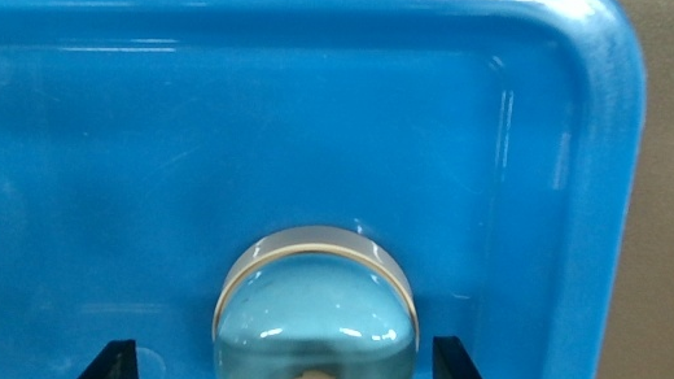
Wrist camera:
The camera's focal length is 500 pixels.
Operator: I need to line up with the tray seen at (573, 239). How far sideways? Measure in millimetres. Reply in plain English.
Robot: Measured left/right from the fingertips, the tray seen at (573, 239) sits 74 millimetres right.
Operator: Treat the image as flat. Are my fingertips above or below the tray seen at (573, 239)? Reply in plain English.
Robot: In the image, the fingertips are below the tray seen at (573, 239).
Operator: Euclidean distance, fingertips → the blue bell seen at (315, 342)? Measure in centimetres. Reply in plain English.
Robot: The gap from the gripper tips to the blue bell seen at (315, 342) is around 4.0 centimetres.
